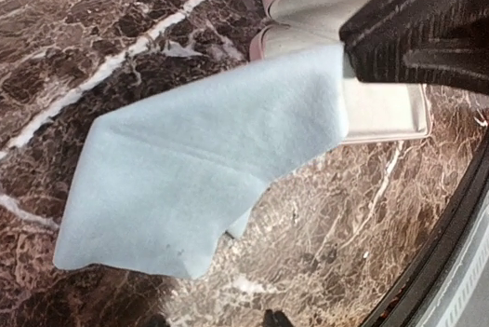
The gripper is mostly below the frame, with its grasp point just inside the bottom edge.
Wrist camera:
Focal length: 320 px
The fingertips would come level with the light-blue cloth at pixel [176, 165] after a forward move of 3.3 centimeters.
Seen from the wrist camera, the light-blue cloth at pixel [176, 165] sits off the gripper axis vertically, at 4.1 centimeters up.
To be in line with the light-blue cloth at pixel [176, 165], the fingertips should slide 1.4 centimeters left.
